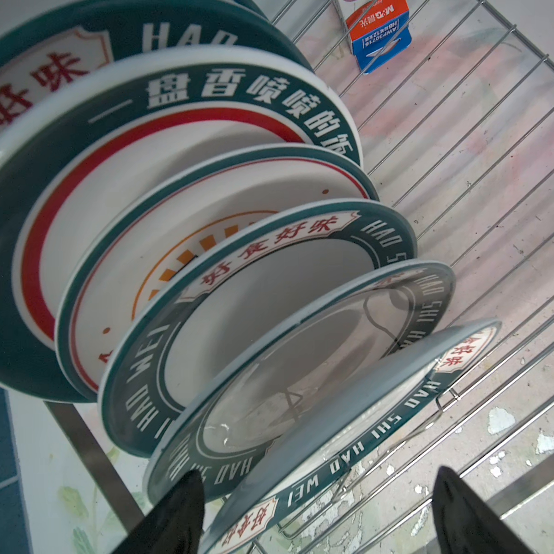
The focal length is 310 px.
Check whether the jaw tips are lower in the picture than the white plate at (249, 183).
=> yes
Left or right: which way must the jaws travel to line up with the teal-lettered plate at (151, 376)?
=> left
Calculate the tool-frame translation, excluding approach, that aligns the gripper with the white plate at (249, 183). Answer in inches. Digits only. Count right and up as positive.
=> (-1, 3)
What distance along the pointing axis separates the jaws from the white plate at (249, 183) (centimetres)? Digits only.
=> 7
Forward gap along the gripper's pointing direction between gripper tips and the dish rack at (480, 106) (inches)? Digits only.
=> 9
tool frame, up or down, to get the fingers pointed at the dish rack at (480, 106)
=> up
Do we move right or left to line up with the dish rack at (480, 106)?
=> right
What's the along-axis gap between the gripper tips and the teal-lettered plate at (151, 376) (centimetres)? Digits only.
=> 5
